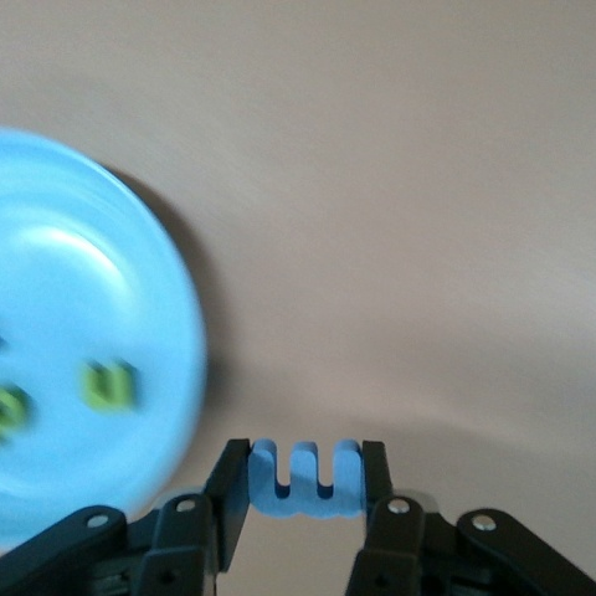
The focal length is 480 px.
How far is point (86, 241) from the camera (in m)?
0.241
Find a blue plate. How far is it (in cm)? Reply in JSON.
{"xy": [57, 211], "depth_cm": 24.0}
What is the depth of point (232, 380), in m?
0.245
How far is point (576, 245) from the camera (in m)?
0.230
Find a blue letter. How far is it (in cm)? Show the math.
Pixel: (306, 481)
Endpoints: (307, 442), (307, 515)
Span in pixels = 515 - 442 = 73 px
Physical span ≈ 2.3 cm
Depth = focal length * physical span / span in pixels = 480 * 2.3 / 73 = 15.1 cm
